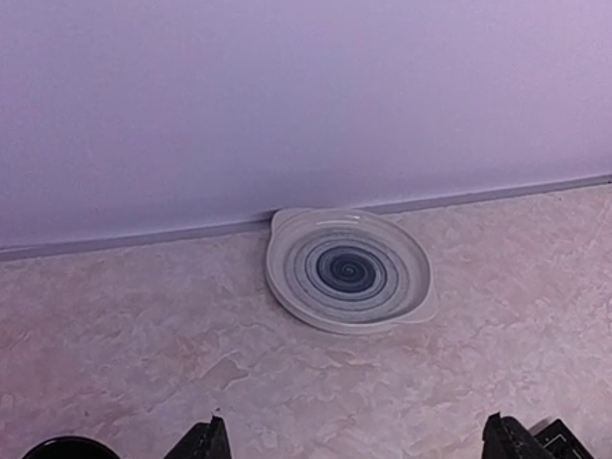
distance from the spot at pixel <462, 53> to the back wall at <334, 51>?
(1) 29.8 centimetres
(2) 17.4 centimetres
Answer: (2) 17.4 centimetres
distance from the spot at pixel <556, 426> to the spot at pixel <439, 86>?
(1) 163.3 centimetres
(2) 83.4 centimetres
(3) 42.6 centimetres
Answer: (3) 42.6 centimetres
distance from the spot at pixel <88, 32> to the spot at pixel <317, 353>?
(1) 38.9 centimetres
(2) 20.3 centimetres
(3) 74.5 centimetres
Answer: (1) 38.9 centimetres
distance from the spot at pixel <286, 232> to the spot at pixel <2, 119>?
(1) 35.1 centimetres
(2) 95.1 centimetres
(3) 57.8 centimetres
(4) 156.5 centimetres
Answer: (1) 35.1 centimetres
Find the distance between the back wall at <334, 51> and the camera.
(1) 51.8 centimetres
(2) 24.4 centimetres
Answer: (1) 51.8 centimetres
Find the depth of the spot at pixel <462, 53>.
(1) 56.5 centimetres
(2) 30.9 centimetres
Answer: (1) 56.5 centimetres
Does the spot at pixel <556, 426> appear deeper in the image than the spot at pixel <286, 232>?
(1) Yes
(2) No
Answer: (2) No
